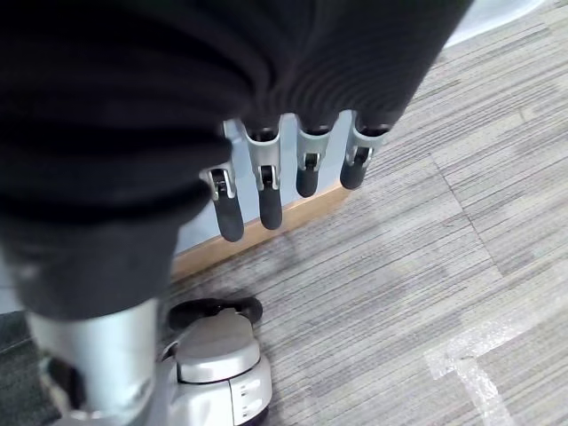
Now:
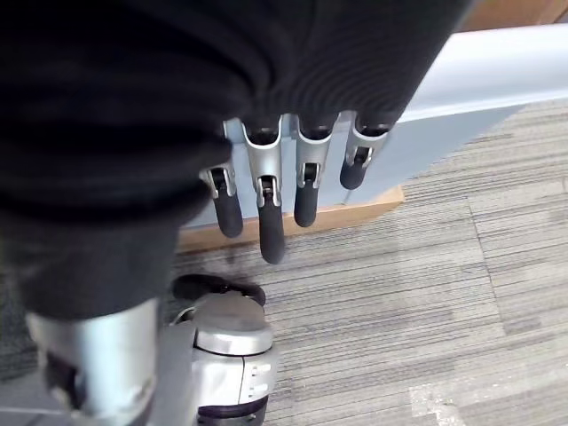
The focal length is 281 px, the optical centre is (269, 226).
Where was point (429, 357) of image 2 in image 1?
[435, 318]
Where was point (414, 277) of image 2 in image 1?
[400, 245]
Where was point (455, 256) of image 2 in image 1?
[434, 213]
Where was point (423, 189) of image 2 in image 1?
[386, 158]
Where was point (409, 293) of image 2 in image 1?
[399, 262]
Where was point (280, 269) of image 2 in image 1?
[269, 274]
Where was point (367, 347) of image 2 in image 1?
[373, 325]
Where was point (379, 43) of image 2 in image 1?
on the gripper
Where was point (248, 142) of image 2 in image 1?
on the gripper
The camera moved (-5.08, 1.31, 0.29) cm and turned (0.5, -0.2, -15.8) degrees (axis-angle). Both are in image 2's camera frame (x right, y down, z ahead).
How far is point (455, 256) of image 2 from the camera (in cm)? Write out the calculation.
In image 1: (434, 213)
Lens distortion: small
Without the rotation = (434, 213) rotated by (-0.5, 0.2, 15.8) degrees = (432, 261)
Parallax in x = 432 - 455 = -23 px
Pixels from centre = 432 - 269 = 163 px
Depth = (focal length × move right - pixels from centre × move ahead) / parallax = (281 × (-5.08) - 163 × 0.29) / (-23) = (-1427.48 - 47.27) / (-23) = -1474.75 / (-23) = 64.1 cm
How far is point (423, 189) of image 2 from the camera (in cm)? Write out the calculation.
In image 1: (386, 158)
Lens distortion: small
Without the rotation = (386, 158) rotated by (-0.5, 0.2, 15.8) degrees = (401, 195)
Parallax in x = 401 - 423 = -22 px
Pixels from centre = 401 - 269 = 132 px
Depth = (focal length × move right - pixels from centre × move ahead) / parallax = (281 × (-5.08) - 132 × 0.29) / (-22) = (-1427.48 - 38.28) / (-22) = -1465.76 / (-22) = 66.6 cm
